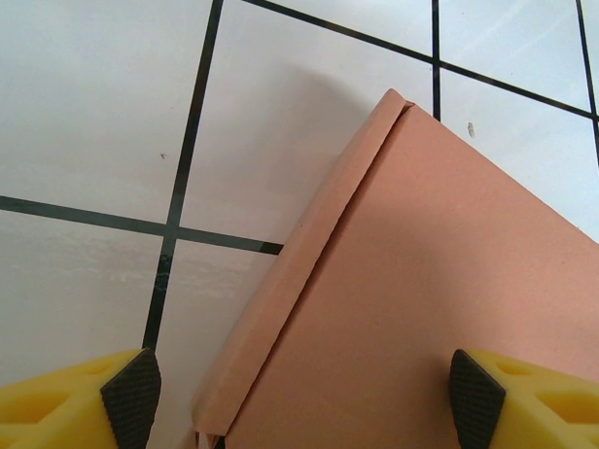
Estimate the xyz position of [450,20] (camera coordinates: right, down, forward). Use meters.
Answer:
(0.074, -0.100, 0.189)

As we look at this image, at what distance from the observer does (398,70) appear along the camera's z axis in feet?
0.555

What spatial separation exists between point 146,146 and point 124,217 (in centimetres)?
2.5

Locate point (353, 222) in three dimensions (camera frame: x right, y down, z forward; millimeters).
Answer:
(13, -1, 91)

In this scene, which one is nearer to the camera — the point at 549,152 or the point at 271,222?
the point at 271,222

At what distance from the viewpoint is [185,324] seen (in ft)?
0.380

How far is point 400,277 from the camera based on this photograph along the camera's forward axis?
94 millimetres

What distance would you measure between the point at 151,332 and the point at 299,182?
7.0cm

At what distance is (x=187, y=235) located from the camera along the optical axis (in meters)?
0.123

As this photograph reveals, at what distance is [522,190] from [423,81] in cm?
8.0

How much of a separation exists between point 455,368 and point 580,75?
0.204m

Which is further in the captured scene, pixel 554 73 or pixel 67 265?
pixel 554 73

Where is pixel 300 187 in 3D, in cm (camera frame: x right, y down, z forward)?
(0.0, -1.3, 14.0)

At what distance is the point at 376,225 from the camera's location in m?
0.093

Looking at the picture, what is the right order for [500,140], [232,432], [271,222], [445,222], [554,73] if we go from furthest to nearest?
[554,73]
[500,140]
[271,222]
[445,222]
[232,432]

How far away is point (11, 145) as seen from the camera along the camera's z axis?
4.46 inches

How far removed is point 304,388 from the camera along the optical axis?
83mm

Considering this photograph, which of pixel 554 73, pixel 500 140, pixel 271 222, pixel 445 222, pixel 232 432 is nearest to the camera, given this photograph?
pixel 232 432

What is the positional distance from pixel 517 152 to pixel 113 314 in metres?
0.181

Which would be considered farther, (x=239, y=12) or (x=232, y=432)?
(x=239, y=12)

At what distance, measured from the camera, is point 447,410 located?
3.69 inches

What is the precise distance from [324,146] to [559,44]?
0.538ft

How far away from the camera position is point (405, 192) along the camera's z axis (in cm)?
9.8
